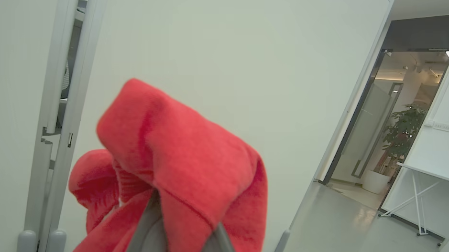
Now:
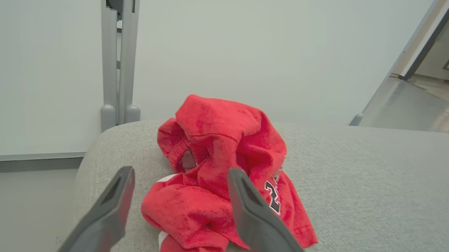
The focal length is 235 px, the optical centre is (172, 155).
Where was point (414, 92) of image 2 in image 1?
[333, 196]
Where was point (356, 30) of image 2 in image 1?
[270, 165]
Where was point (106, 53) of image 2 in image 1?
[35, 181]
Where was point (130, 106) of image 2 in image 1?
[55, 232]
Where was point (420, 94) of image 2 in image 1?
[337, 198]
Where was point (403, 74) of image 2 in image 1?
[322, 178]
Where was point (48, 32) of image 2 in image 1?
out of view
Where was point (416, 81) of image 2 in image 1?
[333, 185]
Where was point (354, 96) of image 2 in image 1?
[278, 216]
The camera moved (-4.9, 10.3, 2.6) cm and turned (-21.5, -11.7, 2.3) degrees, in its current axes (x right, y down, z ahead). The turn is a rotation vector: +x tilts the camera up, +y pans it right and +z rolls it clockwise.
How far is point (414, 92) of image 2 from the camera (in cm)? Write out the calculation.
In image 1: (333, 196)
Lens distortion: too large to triangulate
Depth by eye: about 268.9 cm
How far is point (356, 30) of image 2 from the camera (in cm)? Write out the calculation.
In image 1: (270, 165)
Lens distortion: too large to triangulate
Depth by eye: about 70.3 cm
